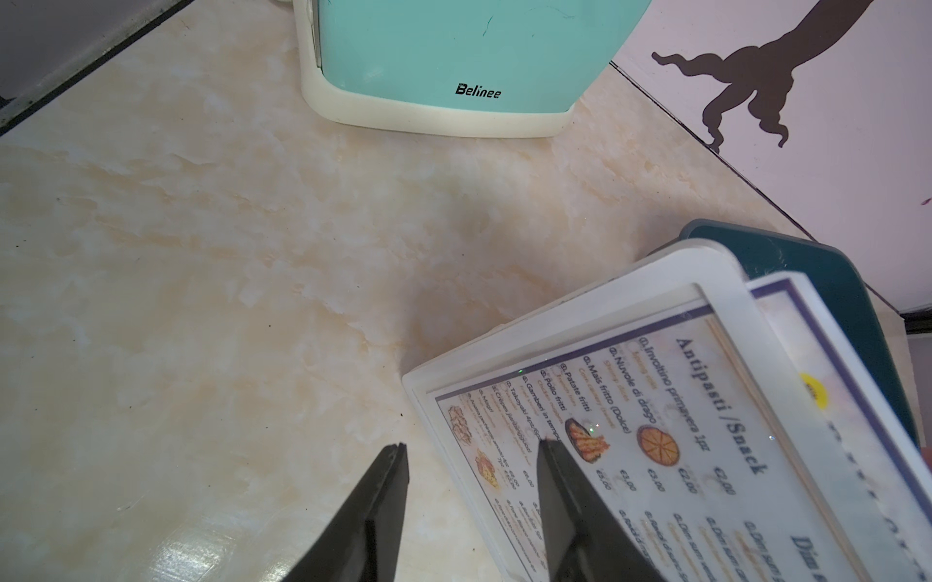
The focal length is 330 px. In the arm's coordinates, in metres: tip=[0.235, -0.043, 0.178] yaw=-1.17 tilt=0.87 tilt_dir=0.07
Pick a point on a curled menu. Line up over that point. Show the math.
Curled menu: at (755, 471)
Spot straight below the gripper: (387, 428)
Gap right in the picture ~ 0.093 m
Gap up in the picture ~ -0.004 m
Picture right, in the arm's axes = (cos(yaw), sin(yaw)) = (cos(-1.17), sin(-1.17)) = (0.390, -0.921)
Picture up, in the arm's axes = (-sin(yaw), cos(yaw)) = (0.921, 0.390)
Move = gap right * picture right + gap up * picture up = 0.093 * (0.390, -0.921) + (-0.004) * (0.921, 0.390) = (0.033, -0.087) m
Target = tip + move = (0.235, -0.043) + (0.033, -0.087) = (0.268, -0.130) m
Distance to move = sqrt(0.033**2 + (-0.087)**2) = 0.093 m
Lined up before the move (within 0.02 m)? 0.093 >= 0.02, so no
